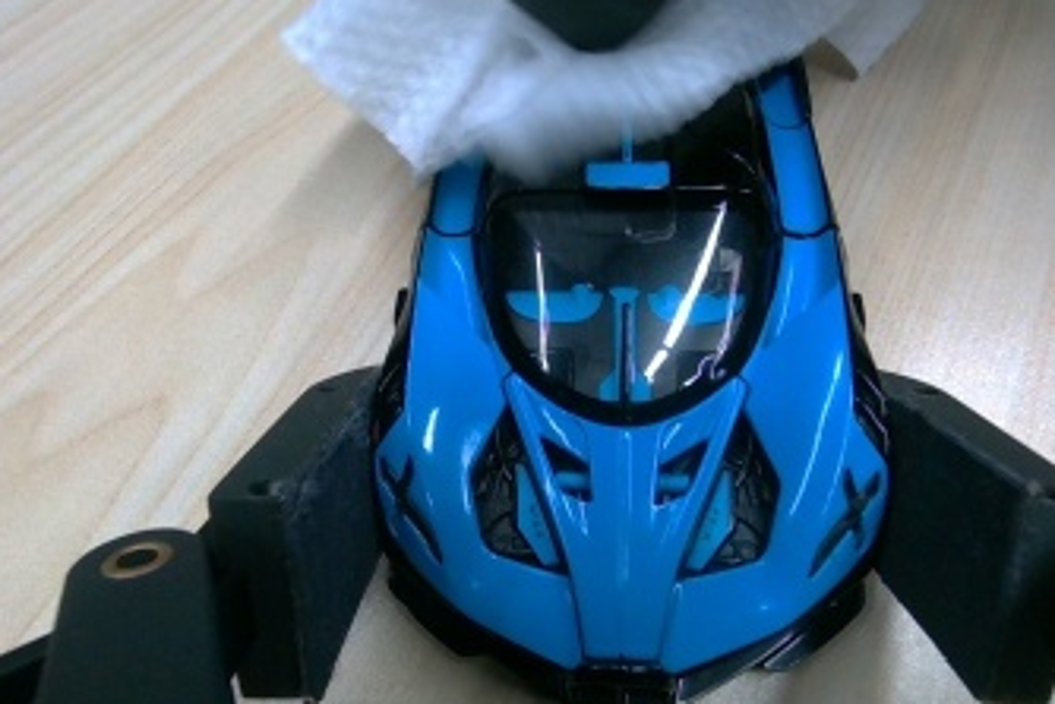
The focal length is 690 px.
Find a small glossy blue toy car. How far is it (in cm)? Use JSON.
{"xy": [626, 437], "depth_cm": 7.9}
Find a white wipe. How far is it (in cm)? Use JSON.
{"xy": [437, 58], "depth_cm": 11.1}
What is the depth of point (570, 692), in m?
0.085
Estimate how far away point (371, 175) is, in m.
0.145
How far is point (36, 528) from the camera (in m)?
0.111
